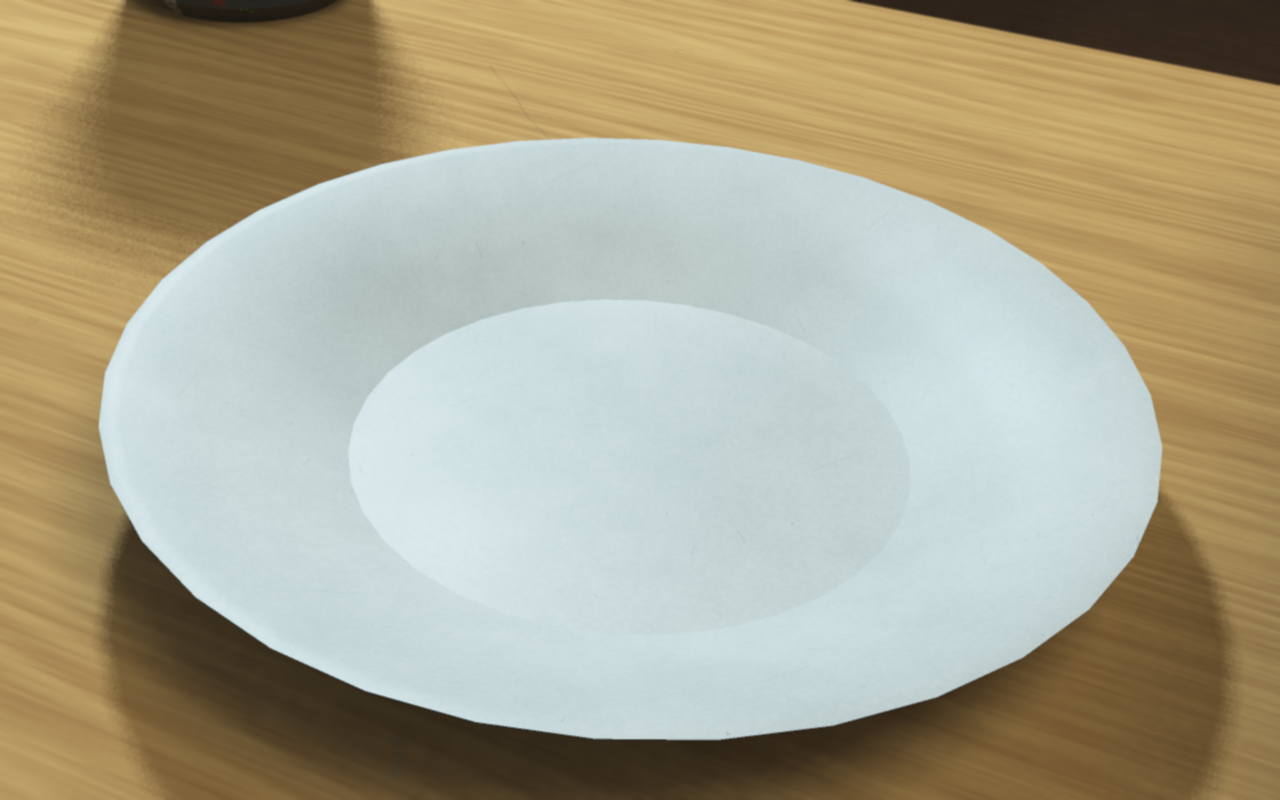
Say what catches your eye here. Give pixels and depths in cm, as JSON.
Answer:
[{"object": "plate", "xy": [630, 439], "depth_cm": 26.4}]

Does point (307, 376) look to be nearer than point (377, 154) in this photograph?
Yes

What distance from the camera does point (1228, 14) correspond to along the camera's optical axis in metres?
2.811

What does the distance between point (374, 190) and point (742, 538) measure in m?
0.107

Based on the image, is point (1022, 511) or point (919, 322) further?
point (919, 322)

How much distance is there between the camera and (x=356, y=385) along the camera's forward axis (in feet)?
0.891

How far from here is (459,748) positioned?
21.1 cm

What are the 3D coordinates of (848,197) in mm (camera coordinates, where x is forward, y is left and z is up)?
(309, -41, 40)

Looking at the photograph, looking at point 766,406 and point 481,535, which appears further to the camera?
point 766,406

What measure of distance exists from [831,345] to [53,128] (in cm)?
19.0

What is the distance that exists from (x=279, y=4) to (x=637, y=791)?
273 mm

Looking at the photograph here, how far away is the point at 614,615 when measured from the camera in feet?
0.749

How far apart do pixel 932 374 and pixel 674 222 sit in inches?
2.50

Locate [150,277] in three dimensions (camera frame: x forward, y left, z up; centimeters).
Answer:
(30.8, 9.5, 2.4)

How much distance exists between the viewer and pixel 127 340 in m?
0.252

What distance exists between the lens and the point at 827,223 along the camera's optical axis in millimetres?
306

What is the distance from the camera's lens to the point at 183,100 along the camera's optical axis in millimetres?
376

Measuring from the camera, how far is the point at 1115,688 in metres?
0.227
